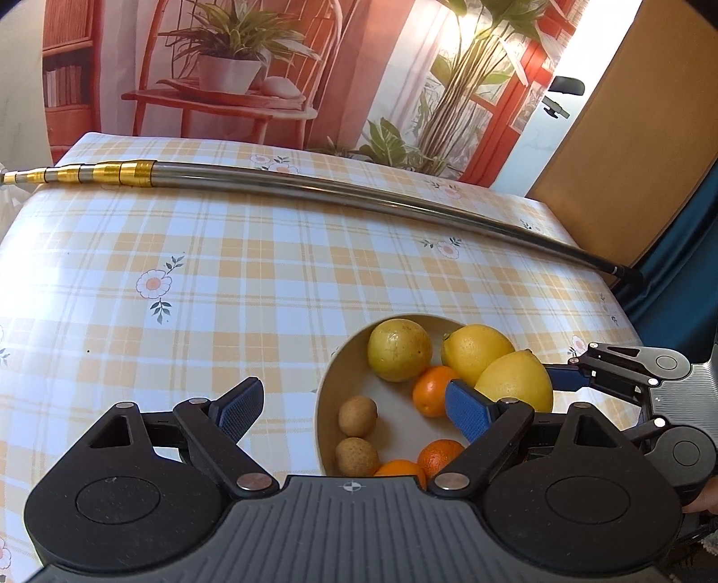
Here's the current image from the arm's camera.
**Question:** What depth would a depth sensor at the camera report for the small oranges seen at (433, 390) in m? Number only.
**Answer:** 0.221

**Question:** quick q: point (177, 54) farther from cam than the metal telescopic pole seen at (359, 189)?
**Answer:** Yes.

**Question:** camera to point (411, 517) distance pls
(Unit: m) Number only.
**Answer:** 0.050

